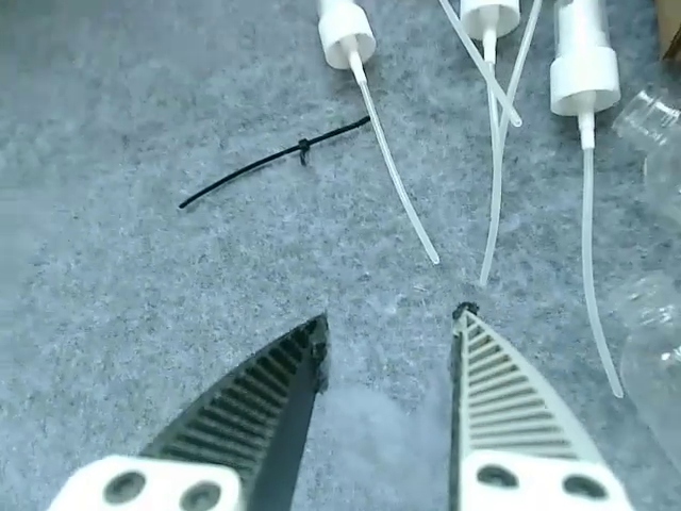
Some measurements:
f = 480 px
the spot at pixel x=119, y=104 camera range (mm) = 276
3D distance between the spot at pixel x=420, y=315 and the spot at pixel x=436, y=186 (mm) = 55
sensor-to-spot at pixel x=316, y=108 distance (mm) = 228
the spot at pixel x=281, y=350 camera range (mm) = 117
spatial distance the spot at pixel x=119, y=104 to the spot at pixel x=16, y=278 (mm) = 127
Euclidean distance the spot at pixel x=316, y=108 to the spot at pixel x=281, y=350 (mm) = 145
